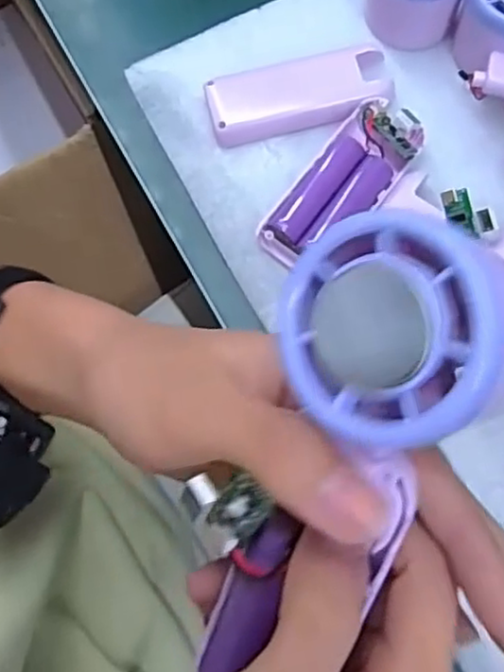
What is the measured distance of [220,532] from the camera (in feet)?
0.69

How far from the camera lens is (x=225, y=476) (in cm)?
20.4

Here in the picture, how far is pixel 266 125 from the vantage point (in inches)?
14.58

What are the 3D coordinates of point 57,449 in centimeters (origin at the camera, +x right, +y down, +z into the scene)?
(-11.3, 6.2, 42.7)

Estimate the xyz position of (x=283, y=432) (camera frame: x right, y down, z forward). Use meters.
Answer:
(0.009, 0.023, 0.178)

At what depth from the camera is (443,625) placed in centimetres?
19.3

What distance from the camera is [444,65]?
1.225 ft

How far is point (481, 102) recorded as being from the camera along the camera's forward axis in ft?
1.20

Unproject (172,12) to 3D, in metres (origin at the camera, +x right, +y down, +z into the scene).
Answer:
(-0.049, -0.202, 0.402)

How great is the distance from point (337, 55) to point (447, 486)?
10.66 inches

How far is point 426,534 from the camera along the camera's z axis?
0.19 m

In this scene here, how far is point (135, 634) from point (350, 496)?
24.4cm

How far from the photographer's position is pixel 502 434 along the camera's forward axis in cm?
33.2

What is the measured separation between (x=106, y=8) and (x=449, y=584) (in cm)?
38.0

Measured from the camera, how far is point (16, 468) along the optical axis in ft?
0.95
